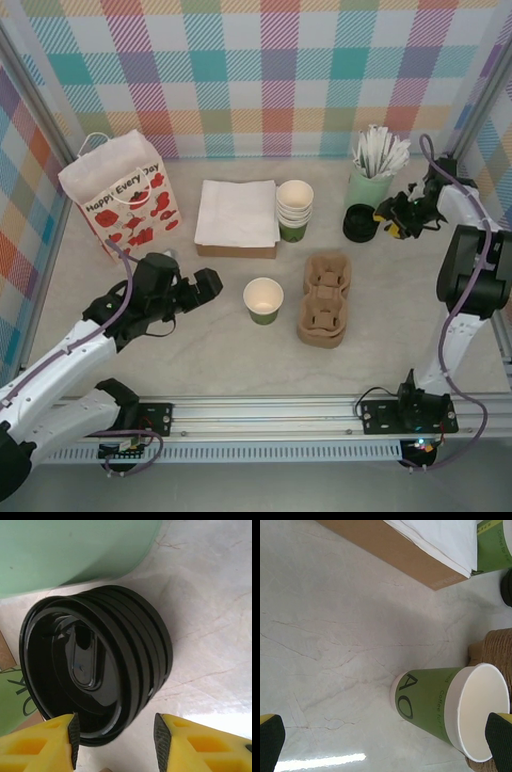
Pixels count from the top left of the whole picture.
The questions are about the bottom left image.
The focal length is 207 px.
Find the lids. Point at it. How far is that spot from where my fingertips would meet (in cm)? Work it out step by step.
Where the fingertips would meet: pixel (116, 724), depth ≈ 9.3 cm
Lids: pixel (96, 678), depth ≈ 12.9 cm
Forward = object depth - fingertip depth = 12.9 - 9.3 = 3.6 cm
Right of the fingertips ≈ -1.2 cm
Down from the fingertips ≈ -1.5 cm
Total distance = sqrt(forward^2 + right^2 + down^2) = sqrt(3.6^2 + (-1.2)^2 + (-1.5)^2) = 4.1 cm
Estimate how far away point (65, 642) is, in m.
0.147
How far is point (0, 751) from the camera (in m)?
0.060
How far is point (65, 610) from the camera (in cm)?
10.6
